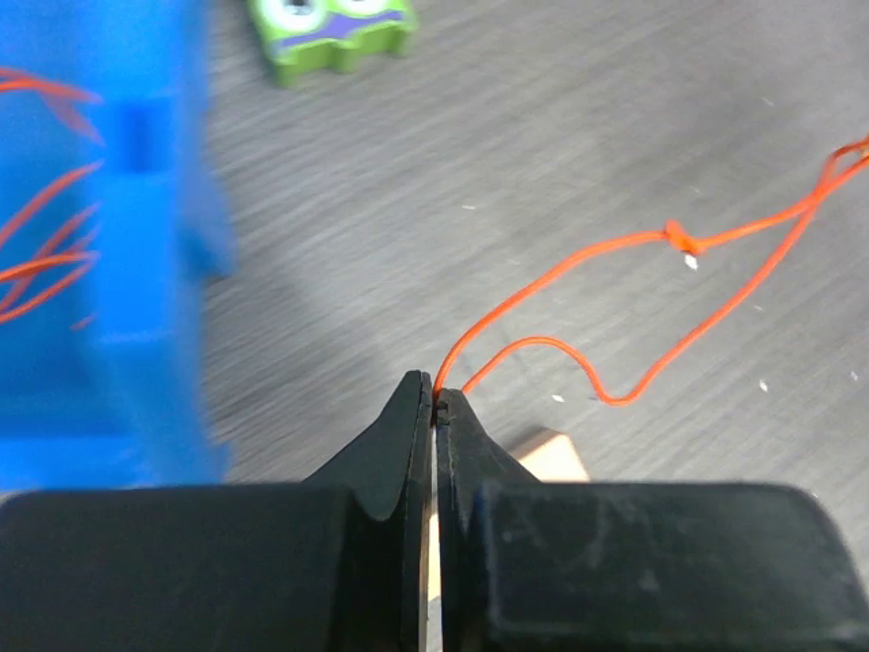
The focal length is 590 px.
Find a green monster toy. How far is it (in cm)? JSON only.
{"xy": [321, 33], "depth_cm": 18.5}
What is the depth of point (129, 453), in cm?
13.3
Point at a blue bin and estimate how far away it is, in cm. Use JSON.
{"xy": [45, 404], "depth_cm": 17.4}
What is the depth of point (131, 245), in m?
0.084
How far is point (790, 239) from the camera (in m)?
0.253
